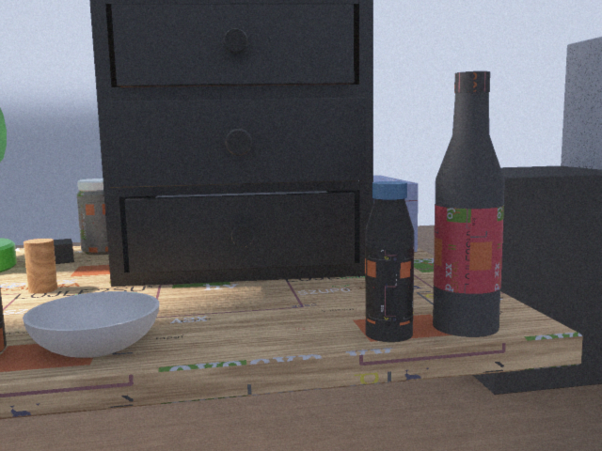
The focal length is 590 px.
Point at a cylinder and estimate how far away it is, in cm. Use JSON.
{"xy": [40, 266], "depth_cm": 68.4}
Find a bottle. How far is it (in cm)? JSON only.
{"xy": [468, 218], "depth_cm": 50.3}
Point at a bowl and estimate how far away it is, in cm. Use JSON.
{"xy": [91, 317], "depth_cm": 55.1}
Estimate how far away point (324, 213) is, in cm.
71.1
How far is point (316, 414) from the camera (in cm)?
192.3
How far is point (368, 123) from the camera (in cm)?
71.0
